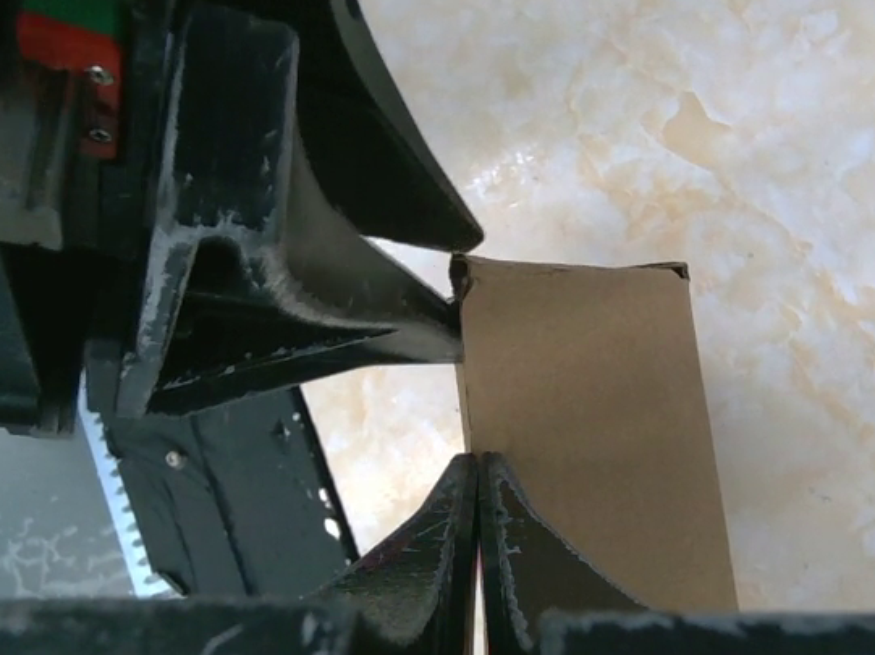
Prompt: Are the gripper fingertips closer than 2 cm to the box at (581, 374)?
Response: no

